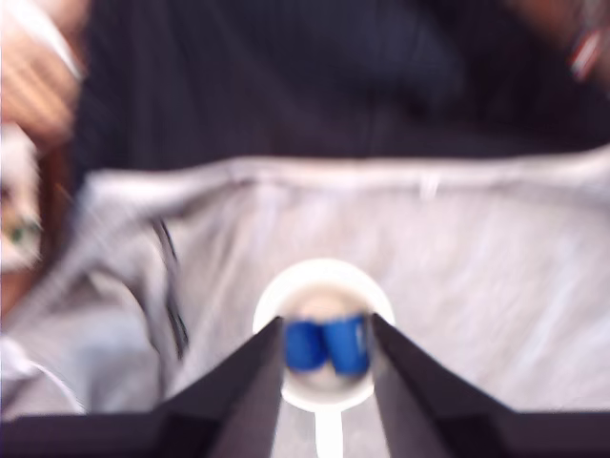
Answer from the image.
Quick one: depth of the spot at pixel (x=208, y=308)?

291mm

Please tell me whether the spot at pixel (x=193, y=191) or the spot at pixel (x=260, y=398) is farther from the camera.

The spot at pixel (x=193, y=191)

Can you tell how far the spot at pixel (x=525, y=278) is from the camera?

296mm

